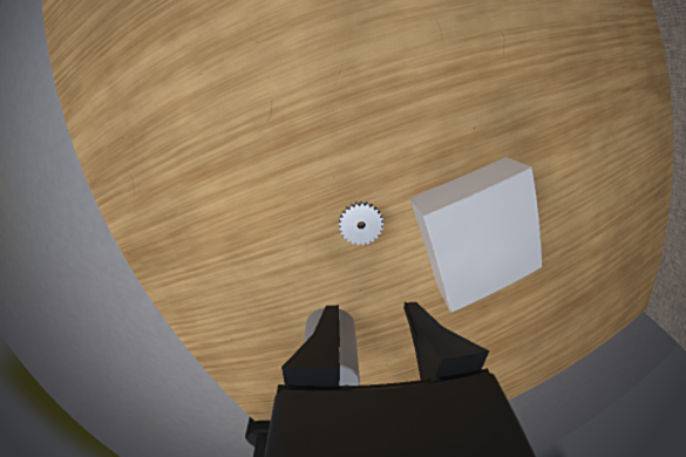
[request] Please give the horizontal and the vertical move that line up the jaws with the box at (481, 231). No need to be exact.
[reply] 9 centimeters right / 2 centimeters up
[request] Distance between end-effector fingertips and the surface at (219, 178)? No need to be exact.
[reply] Approximately 15 centimeters
[request] Distance from the end of the fingers to the gear, please. No need to be exact.
[reply] Approximately 8 centimeters
